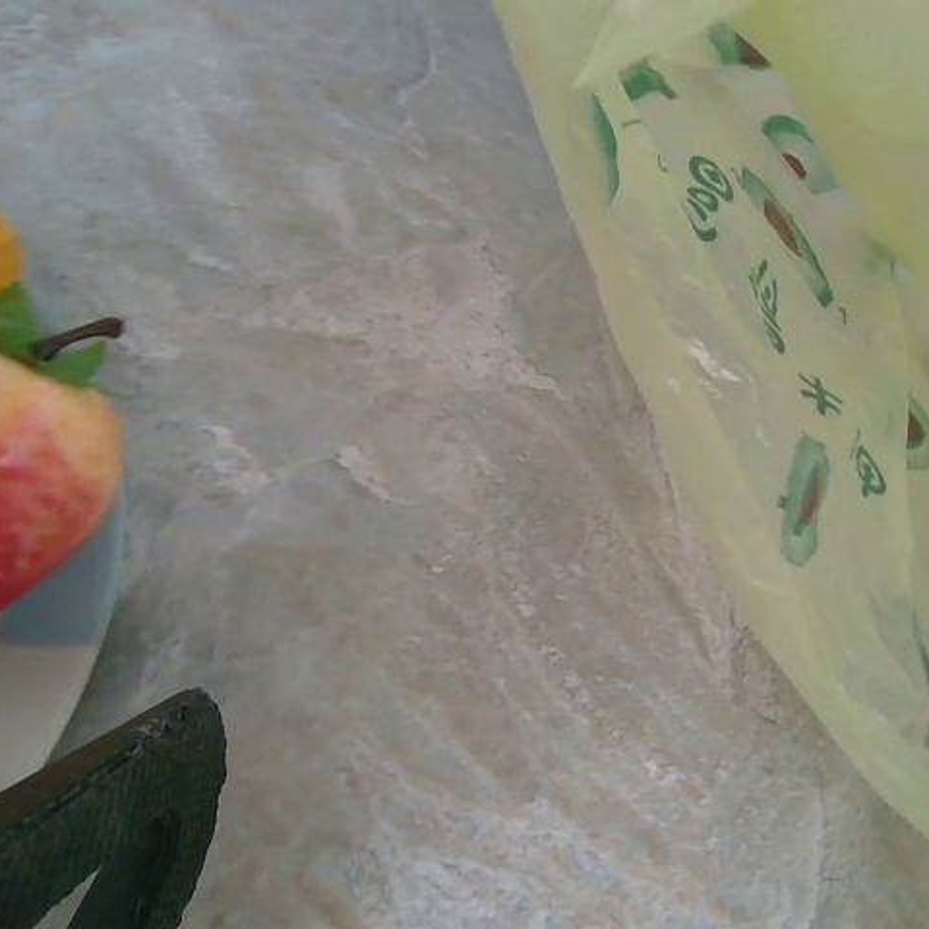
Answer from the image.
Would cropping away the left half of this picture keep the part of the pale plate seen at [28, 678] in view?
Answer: No
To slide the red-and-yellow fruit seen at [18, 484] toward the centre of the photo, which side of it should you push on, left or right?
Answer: Left
